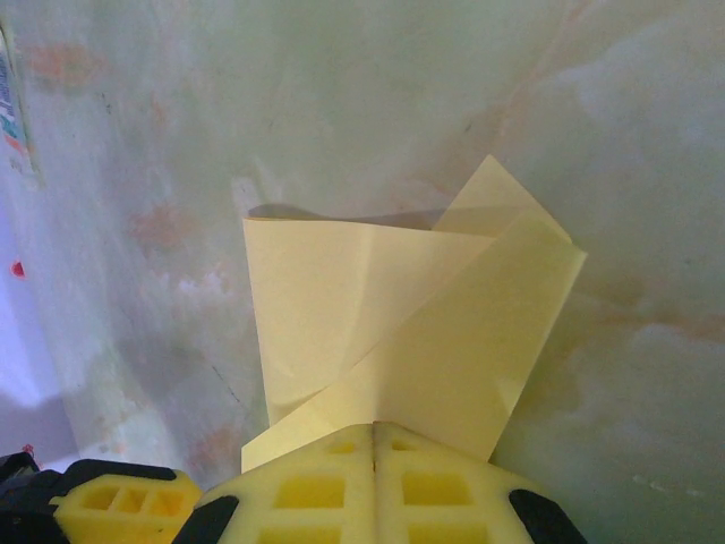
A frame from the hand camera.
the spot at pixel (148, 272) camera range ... 18 cm
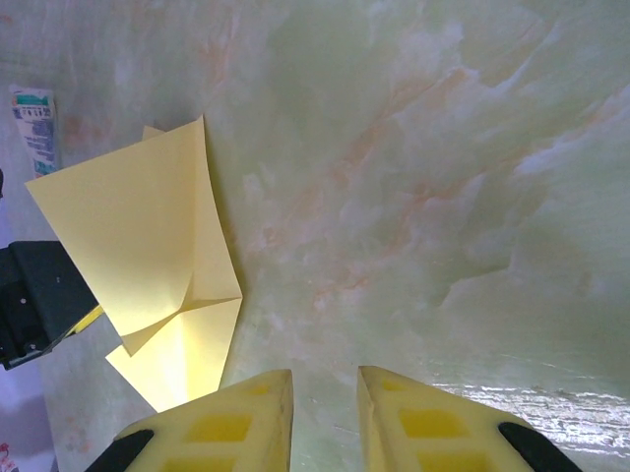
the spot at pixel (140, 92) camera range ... 25 cm
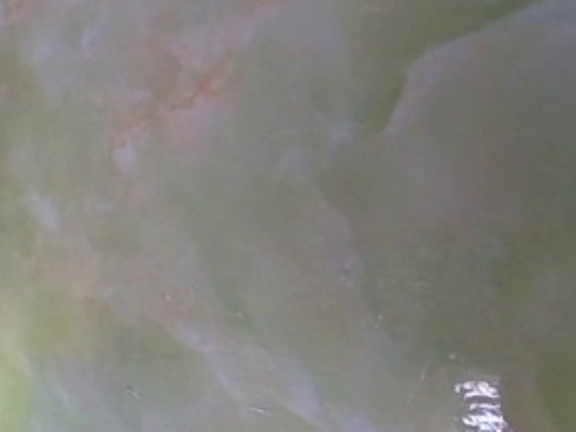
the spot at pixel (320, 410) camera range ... 12 cm
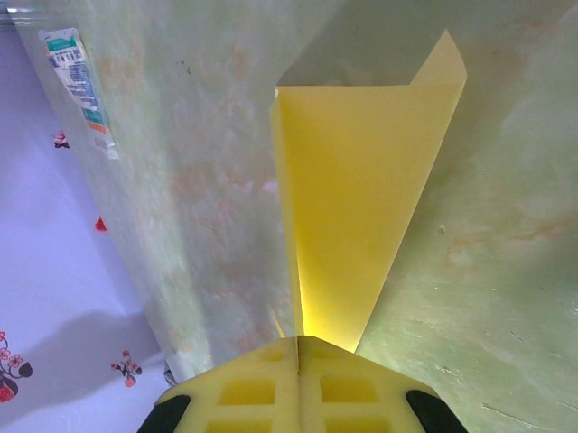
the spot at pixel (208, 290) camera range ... 30 cm
